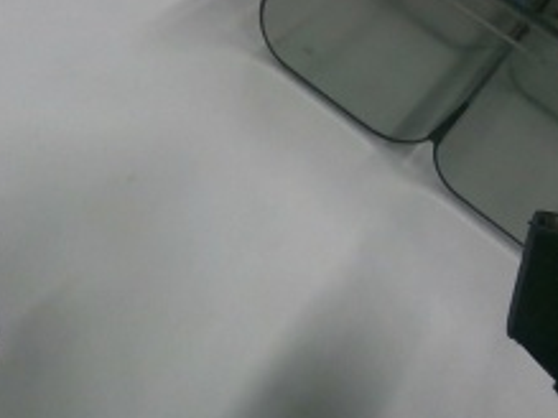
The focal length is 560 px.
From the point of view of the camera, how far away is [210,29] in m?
0.164

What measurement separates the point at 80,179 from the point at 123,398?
5.1 cm

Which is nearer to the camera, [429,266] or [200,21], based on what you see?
[429,266]

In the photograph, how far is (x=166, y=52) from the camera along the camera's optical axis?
0.503ft

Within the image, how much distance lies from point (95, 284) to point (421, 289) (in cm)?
7.8

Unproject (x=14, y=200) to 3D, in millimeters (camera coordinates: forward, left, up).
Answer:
(115, 59, 2)

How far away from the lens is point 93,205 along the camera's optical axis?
0.398 ft

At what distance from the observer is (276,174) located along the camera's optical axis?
0.143 m

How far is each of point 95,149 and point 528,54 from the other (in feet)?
0.325

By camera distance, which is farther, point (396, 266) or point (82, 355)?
point (396, 266)

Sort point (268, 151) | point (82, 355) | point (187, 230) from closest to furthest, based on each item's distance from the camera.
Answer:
point (82, 355) → point (187, 230) → point (268, 151)

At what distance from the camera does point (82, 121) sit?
0.132m

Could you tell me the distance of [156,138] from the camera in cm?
13.7

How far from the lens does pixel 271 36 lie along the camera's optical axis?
0.523 ft

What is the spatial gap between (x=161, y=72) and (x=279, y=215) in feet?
0.169

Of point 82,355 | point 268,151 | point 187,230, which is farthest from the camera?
point 268,151

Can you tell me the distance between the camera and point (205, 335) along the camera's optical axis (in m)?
0.115

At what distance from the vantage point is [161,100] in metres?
0.144

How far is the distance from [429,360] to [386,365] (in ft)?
0.037

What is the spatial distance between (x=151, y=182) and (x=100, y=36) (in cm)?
4.9

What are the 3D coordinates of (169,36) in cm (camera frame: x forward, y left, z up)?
(15.7, 3.2, 5.0)

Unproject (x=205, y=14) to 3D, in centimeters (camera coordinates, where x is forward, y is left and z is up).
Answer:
(16.7, 2.3, 5.9)
